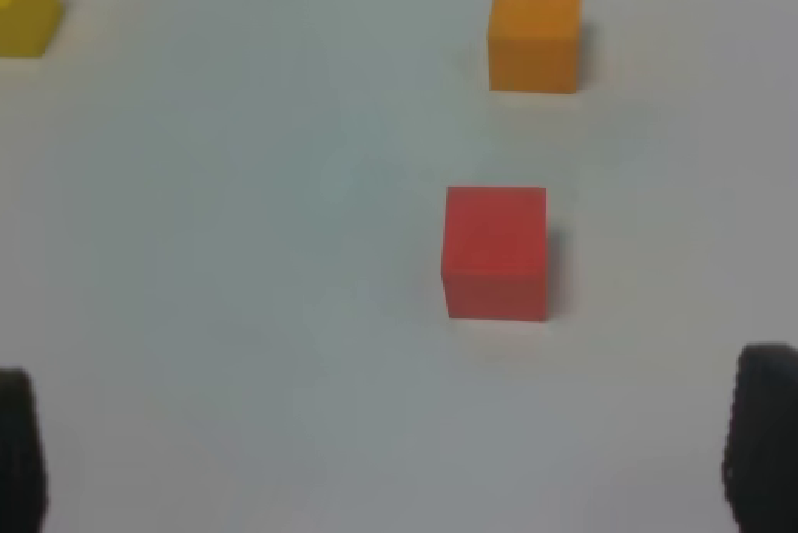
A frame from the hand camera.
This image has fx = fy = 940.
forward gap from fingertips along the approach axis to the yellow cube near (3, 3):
40.0 centimeters
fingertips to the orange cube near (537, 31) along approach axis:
31.7 centimeters
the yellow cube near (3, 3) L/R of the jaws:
Left
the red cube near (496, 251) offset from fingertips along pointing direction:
22.4 centimeters
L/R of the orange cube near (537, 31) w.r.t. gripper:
Right
